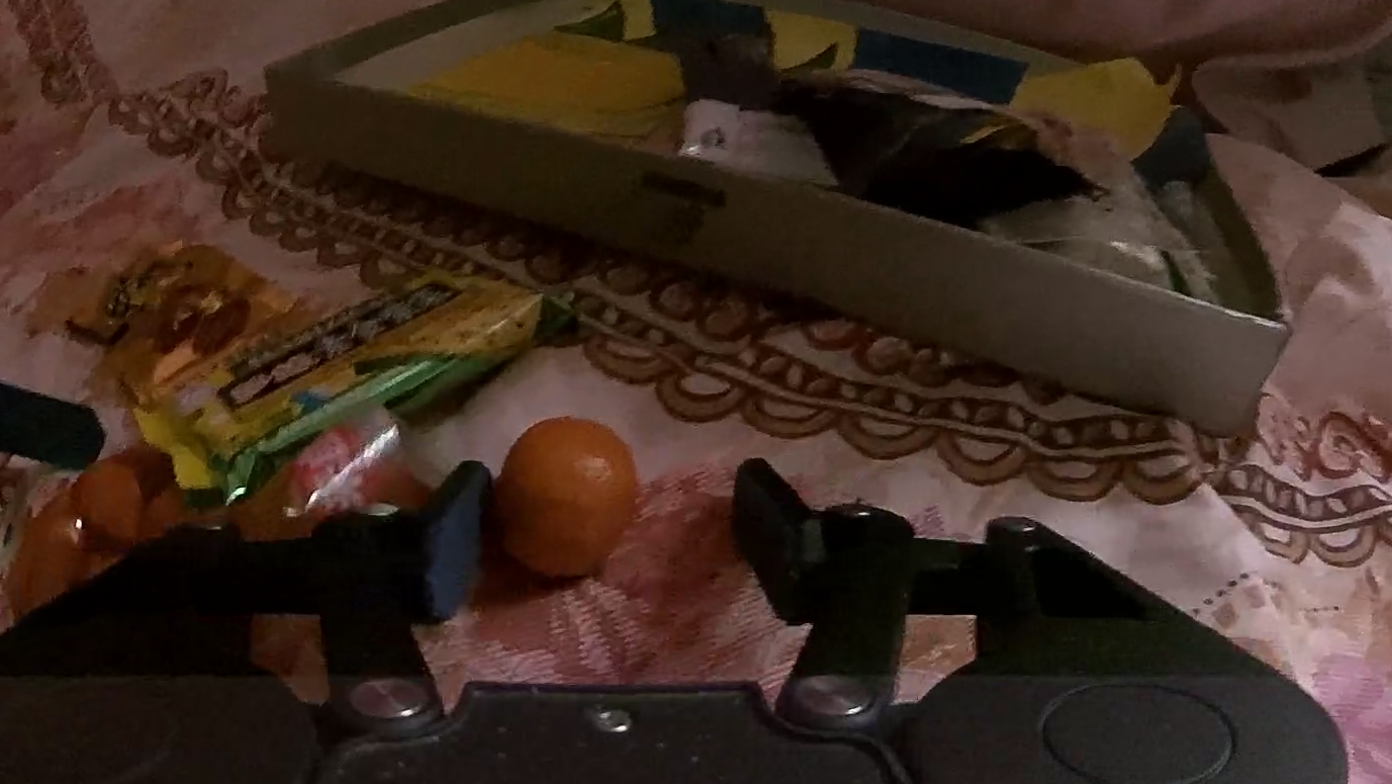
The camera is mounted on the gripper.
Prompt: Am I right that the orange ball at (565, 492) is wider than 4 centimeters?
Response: nope

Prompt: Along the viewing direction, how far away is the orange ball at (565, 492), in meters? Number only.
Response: 0.140

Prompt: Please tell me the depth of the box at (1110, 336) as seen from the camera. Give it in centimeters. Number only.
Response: 15.3

